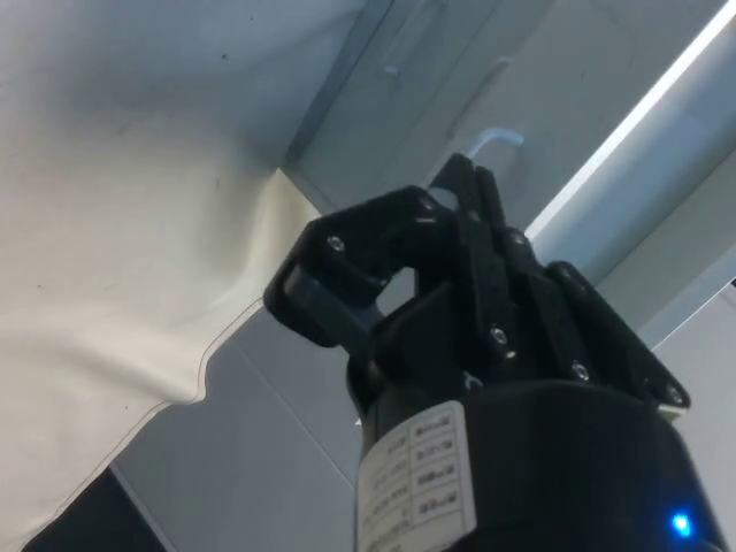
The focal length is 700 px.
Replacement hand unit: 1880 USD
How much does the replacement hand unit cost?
The replacement hand unit costs 1880 USD.
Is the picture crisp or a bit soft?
A bit soft and hazy.
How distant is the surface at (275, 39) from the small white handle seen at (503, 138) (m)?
Around 0.253m.
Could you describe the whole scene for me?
A black mechanical hand with a printed white label and a glowing blue light reaches in from the bottom of the view. On the left is a large off-white sheet with a wavy edge, and behind the hand are grey panels with pale handles. A bright white strip runs diagonally across the upper right.
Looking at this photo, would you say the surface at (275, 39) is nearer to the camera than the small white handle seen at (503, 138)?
No.
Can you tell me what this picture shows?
A black robotic hand with jointed fingers is held near a pale, wavy-edged sheet, with grey panels and handles behind it.
